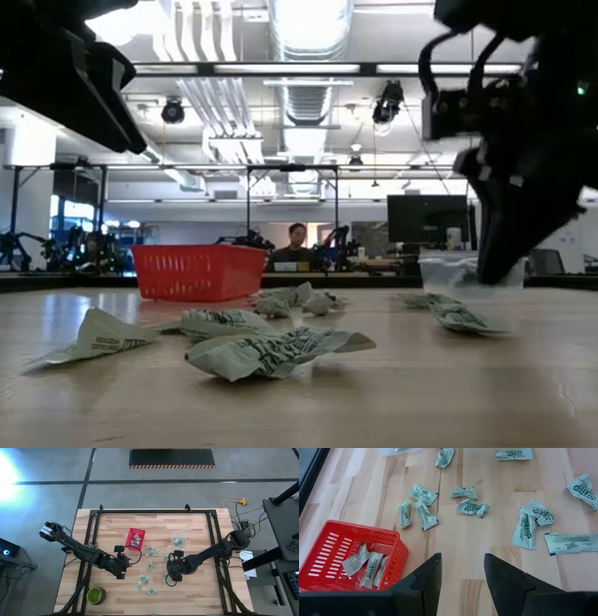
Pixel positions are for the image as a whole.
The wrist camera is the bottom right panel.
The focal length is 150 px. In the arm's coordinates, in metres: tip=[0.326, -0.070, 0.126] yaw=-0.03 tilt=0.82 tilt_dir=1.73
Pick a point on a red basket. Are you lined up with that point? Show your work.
Red basket: pixel (327, 545)
Going straight down, the gripper lands at: (473, 582)
Offset right in the picture ≈ -0.241 m
Offset up in the picture ≈ 0.063 m
Picture right, in the arm's axes = (cos(yaw), sin(yaw)) = (cos(-0.03), sin(-0.03)) = (1.000, -0.030)
Picture up, in the arm's axes = (-sin(yaw), cos(yaw)) = (0.030, 1.000)
Move = offset right · picture right + offset up · picture up = -0.241 · (1.000, -0.030) + 0.063 · (0.030, 1.000) = (-0.239, 0.070) m
New position = tip + move = (0.326, -0.070) + (-0.239, 0.070) = (0.087, 0.000) m
Distance to move = √((-0.239)² + 0.070²) = 0.249 m
Lined up (within 0.02 m)? 0.249 ≥ 0.02, so no
